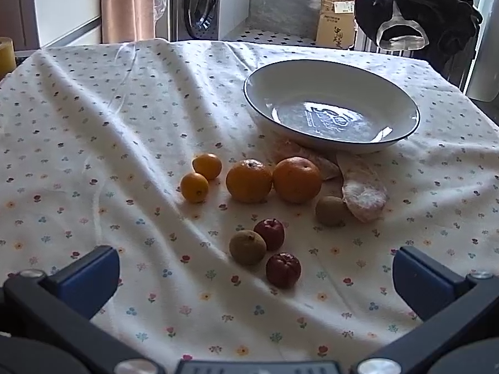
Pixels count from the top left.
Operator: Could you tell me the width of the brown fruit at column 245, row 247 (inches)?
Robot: 1.1
